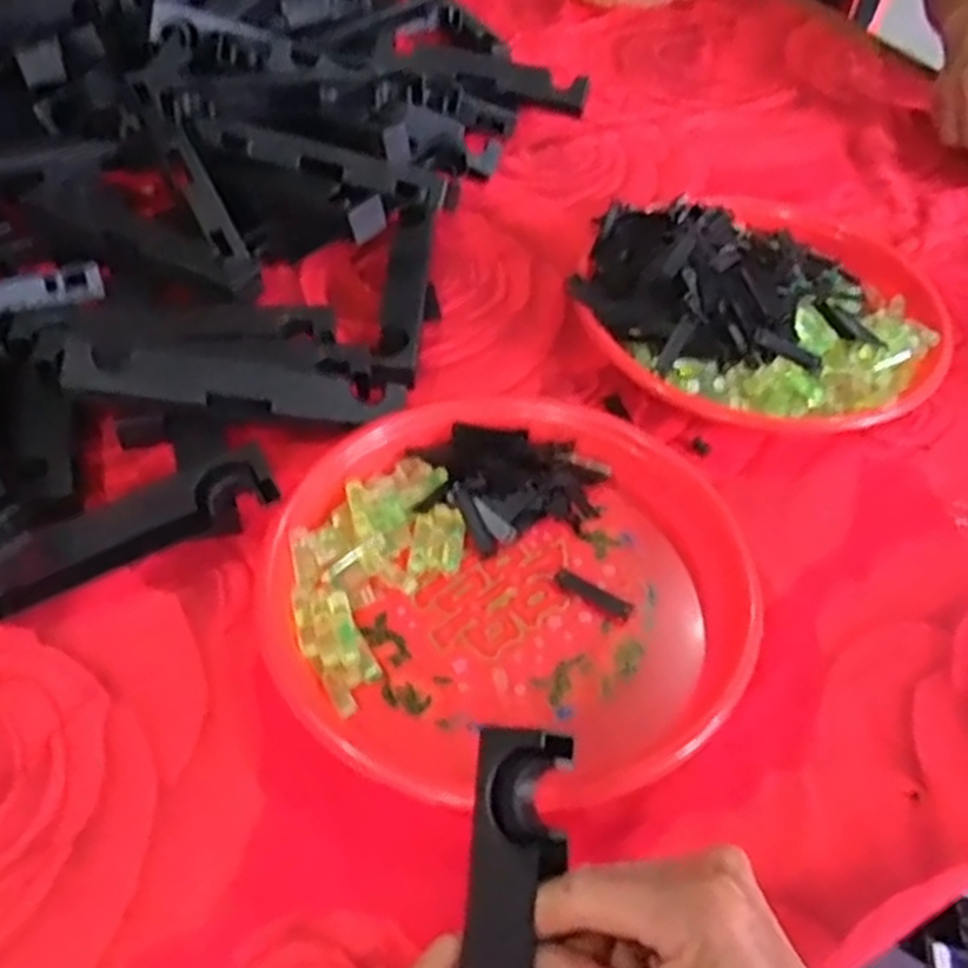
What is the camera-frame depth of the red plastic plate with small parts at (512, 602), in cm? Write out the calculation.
Edge pixels: (256, 606), (762, 606)
Physical size parallel to the image plane ≈ 27.4 cm
Size in the image = 762 - 256 = 506 px
Focal length ≈ 910 px
Depth = focal length * physical size / size in the image = 910 * 27.4 / 506 = 49.3 cm
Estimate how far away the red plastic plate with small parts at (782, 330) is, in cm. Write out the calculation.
Edge pixels: (567, 282), (941, 383)
Physical size parallel to the image plane ≈ 26.9 cm
Size in the image = sqrt((941 - 567)^2 + (383 - 282)^2) = 387 px
Depth = focal length * physical size / size in the image = 910 * 26.9 / 387 = 63.3 cm
